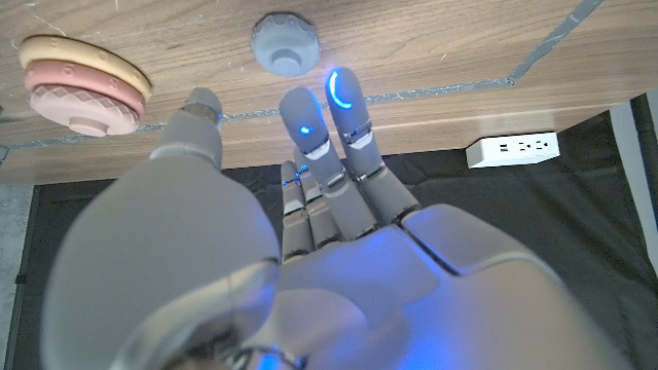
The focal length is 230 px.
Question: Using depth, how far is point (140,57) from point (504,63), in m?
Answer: 0.379

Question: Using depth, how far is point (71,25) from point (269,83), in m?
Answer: 0.165

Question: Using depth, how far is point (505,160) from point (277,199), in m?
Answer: 0.517

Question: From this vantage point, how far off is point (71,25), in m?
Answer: 0.187

